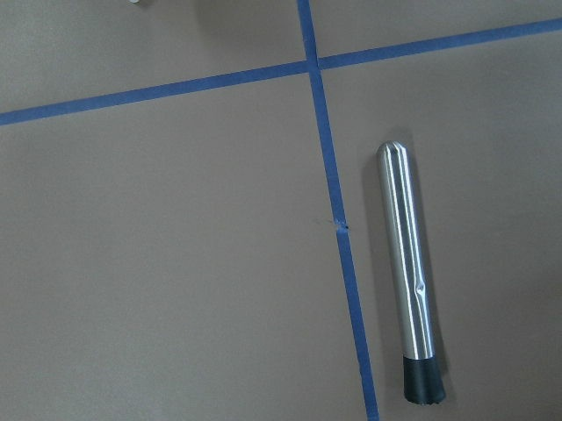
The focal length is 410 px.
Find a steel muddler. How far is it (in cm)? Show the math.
Pixel: (407, 280)
Opposite edges: (386, 142), (426, 403)
Size in pixels = √((426 - 386)² + (403 - 142)²) = 264 px
True size ≈ 21.2 cm
Distance from the camera = focal length · true size / size in pixels = 410 · 21.2 / 264 = 32.9 cm
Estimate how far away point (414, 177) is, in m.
0.34
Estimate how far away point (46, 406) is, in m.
0.35
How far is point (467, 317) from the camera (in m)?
0.35
